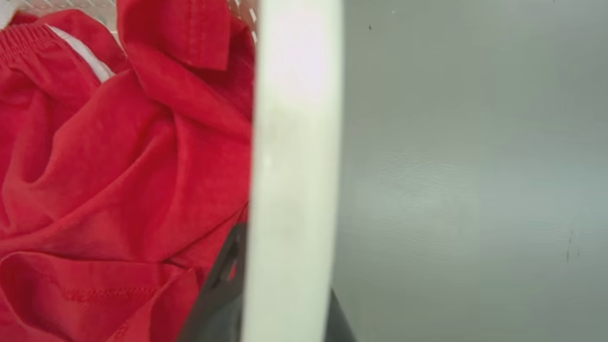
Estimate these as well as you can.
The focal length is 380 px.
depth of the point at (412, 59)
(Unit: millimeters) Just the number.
215
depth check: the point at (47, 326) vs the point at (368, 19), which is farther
point at (368, 19)
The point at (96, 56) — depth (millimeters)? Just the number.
171
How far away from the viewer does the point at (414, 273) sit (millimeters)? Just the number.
193
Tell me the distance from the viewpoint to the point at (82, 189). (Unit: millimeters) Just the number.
144
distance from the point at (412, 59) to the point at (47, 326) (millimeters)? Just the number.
212
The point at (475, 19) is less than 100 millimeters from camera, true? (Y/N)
N
